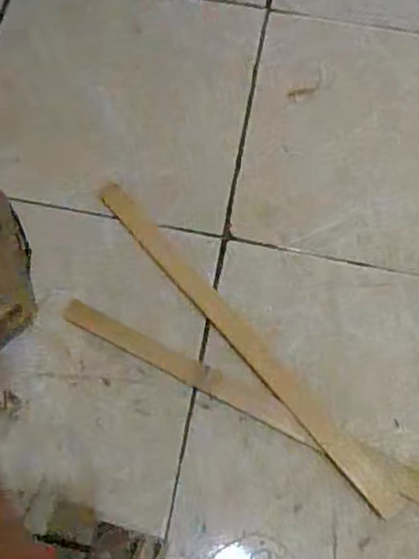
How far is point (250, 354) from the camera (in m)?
0.596
